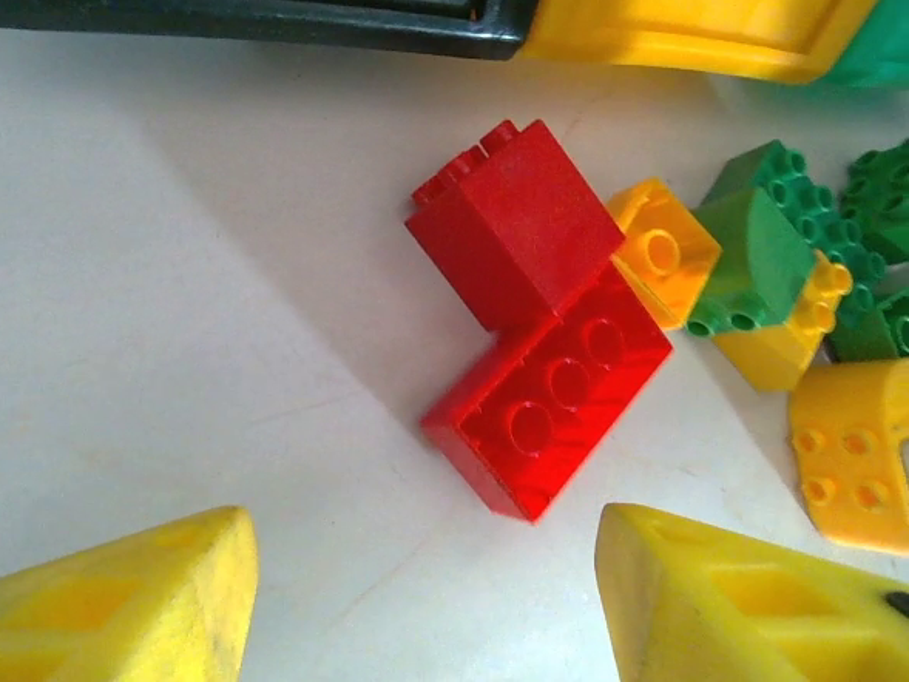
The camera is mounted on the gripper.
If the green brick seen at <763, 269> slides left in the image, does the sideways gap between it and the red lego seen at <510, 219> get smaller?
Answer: yes
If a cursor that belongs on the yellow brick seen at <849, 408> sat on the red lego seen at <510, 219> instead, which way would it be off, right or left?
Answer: left
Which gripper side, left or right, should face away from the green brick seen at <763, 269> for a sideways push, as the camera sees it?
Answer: left
